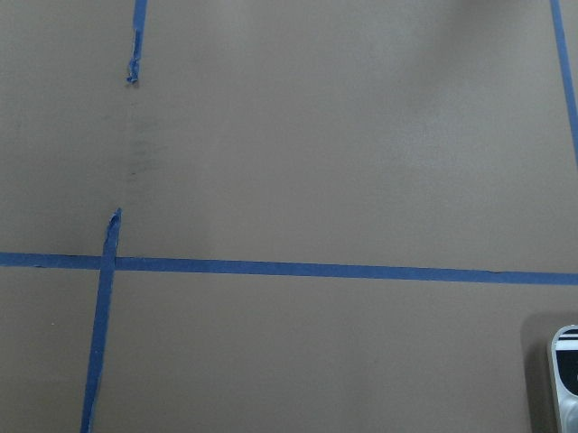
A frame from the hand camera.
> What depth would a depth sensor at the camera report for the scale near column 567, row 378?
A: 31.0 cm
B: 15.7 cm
A
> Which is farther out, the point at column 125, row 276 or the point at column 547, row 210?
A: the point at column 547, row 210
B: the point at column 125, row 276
A
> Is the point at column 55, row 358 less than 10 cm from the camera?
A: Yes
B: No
B
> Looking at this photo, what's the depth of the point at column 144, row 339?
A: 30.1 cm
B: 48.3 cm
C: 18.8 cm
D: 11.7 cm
A
